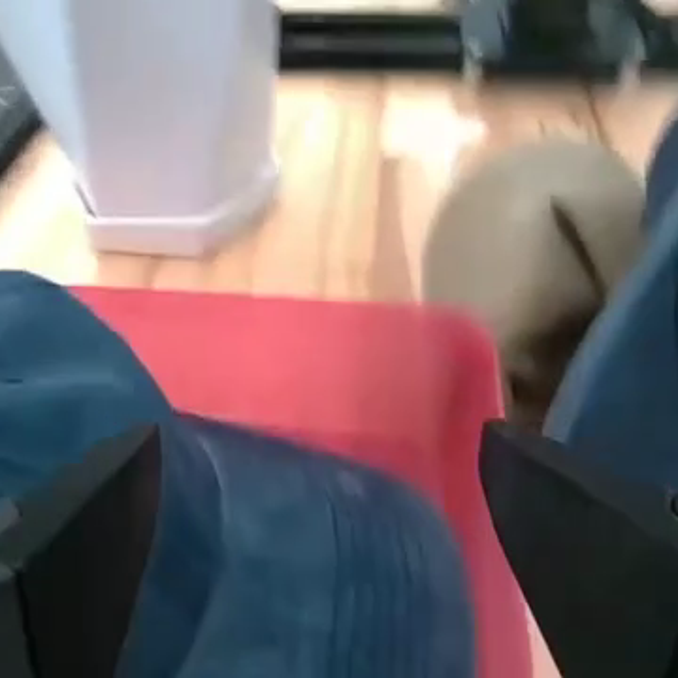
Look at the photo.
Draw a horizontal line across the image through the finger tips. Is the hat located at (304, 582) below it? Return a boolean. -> True
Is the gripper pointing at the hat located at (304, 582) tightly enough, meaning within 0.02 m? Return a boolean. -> False
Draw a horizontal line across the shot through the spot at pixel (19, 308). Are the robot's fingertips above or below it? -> Below
